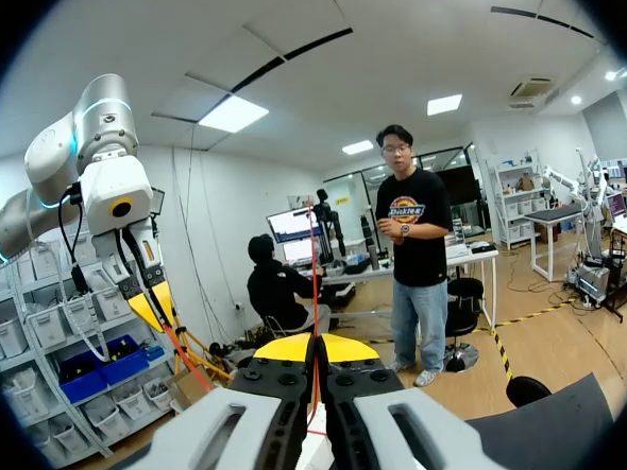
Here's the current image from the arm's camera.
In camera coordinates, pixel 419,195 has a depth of 1.06 m.
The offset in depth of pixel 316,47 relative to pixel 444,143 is -3.38 m.
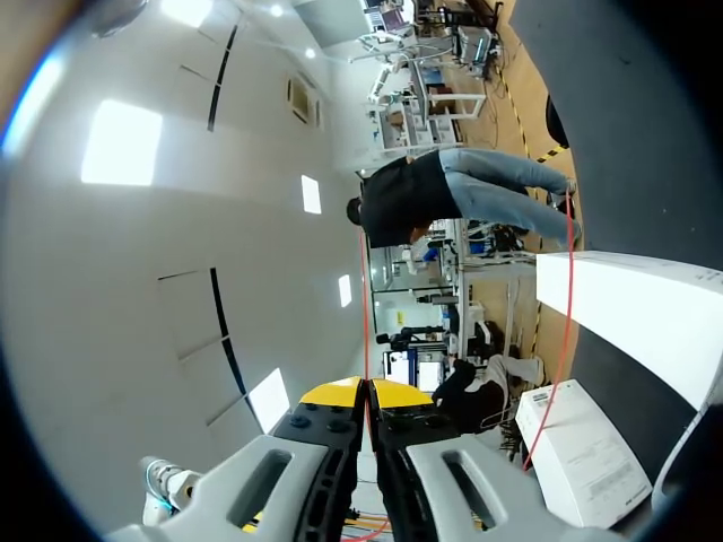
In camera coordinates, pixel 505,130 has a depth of 1.72 m.
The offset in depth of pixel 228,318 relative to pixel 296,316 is -1.18 m.
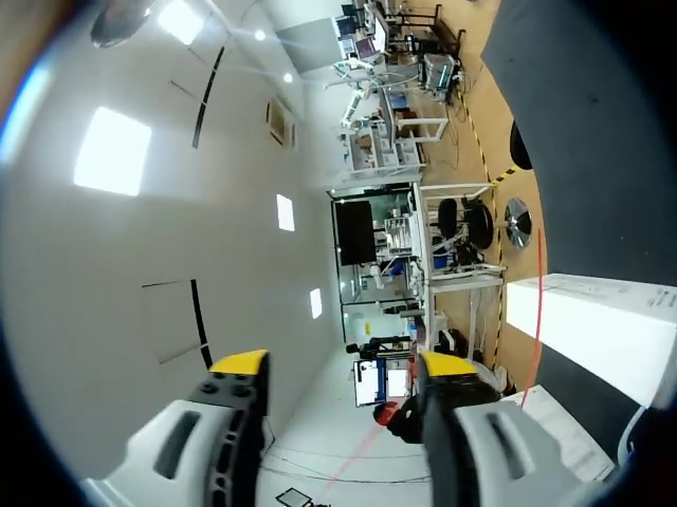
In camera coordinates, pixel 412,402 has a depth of 1.31 m.
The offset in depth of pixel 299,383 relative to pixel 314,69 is -0.84 m.
